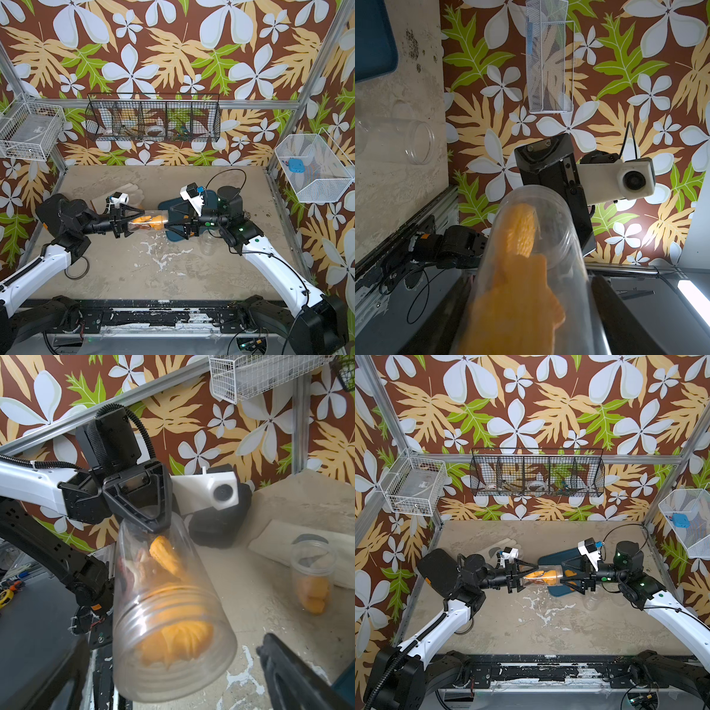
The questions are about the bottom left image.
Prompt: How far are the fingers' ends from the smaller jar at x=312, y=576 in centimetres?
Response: 31.4cm

